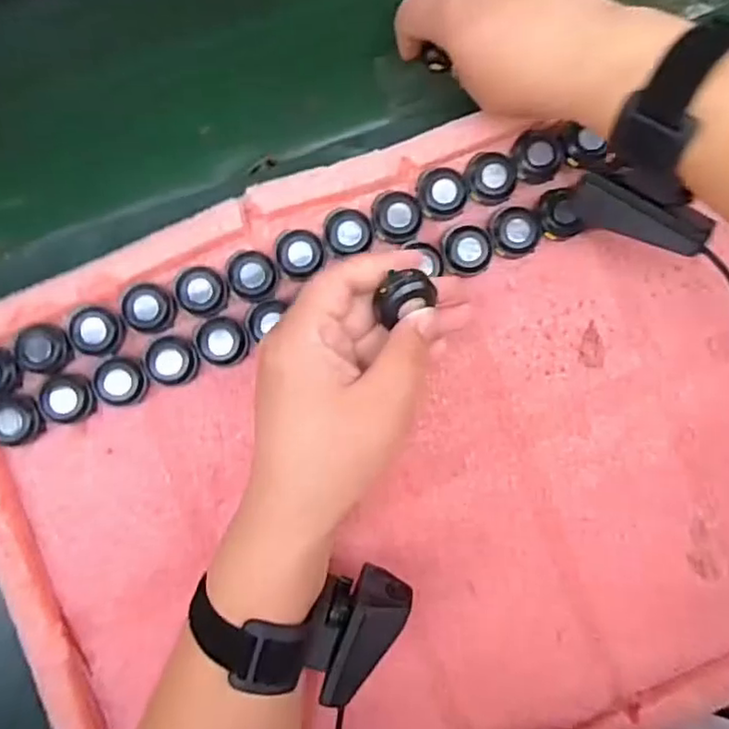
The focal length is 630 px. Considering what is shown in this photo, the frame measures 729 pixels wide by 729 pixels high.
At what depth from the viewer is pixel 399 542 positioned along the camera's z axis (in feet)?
1.210

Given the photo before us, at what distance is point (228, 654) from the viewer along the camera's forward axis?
0.903 ft

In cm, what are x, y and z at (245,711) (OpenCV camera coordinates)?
(-6.0, 17.5, 31.8)

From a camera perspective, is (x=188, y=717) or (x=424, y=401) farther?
(x=424, y=401)

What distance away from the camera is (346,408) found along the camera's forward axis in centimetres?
25.6

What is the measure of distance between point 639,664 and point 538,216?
27.1cm

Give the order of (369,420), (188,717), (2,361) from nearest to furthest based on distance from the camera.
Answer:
(369,420) → (188,717) → (2,361)

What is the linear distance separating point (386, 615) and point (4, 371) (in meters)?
0.247

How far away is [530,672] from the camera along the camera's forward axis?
1.209ft

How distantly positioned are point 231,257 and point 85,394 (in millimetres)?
112

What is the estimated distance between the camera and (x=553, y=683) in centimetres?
36.8

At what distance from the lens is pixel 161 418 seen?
0.365 meters

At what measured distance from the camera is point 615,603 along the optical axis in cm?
37.4

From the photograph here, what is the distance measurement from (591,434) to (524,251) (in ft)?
0.383

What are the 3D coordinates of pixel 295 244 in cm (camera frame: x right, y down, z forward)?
(-4.0, -6.9, 36.2)

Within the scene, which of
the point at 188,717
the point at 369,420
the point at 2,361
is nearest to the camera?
the point at 369,420

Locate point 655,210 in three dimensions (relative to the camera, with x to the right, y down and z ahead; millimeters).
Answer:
(145, -76, 312)

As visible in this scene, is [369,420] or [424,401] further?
[424,401]

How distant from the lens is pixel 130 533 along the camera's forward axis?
36.1 centimetres

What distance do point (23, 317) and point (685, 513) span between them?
0.404 meters

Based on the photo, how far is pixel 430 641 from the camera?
0.365 meters

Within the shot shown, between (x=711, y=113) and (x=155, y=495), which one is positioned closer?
(x=711, y=113)

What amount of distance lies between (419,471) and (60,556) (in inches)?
8.31
